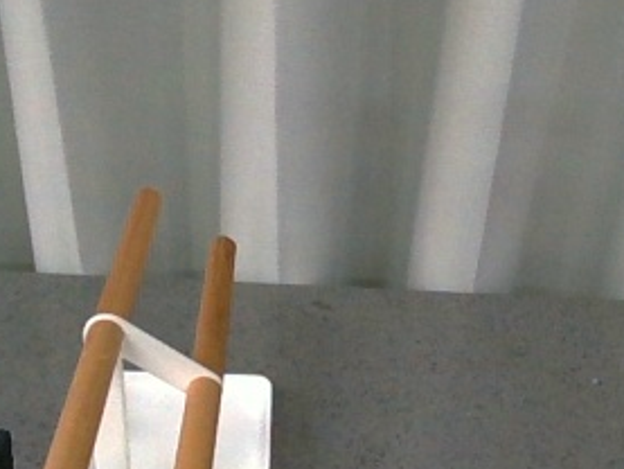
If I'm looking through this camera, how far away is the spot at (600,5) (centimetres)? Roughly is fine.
Somewhere near 59 centimetres.
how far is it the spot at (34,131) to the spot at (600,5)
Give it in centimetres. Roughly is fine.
About 38 centimetres.
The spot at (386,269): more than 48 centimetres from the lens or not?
Yes.
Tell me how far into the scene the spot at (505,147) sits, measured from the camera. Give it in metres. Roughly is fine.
0.61 metres or so.
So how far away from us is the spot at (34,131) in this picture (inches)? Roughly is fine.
24 inches or so.
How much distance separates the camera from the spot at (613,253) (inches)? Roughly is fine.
Depth: 27 inches.
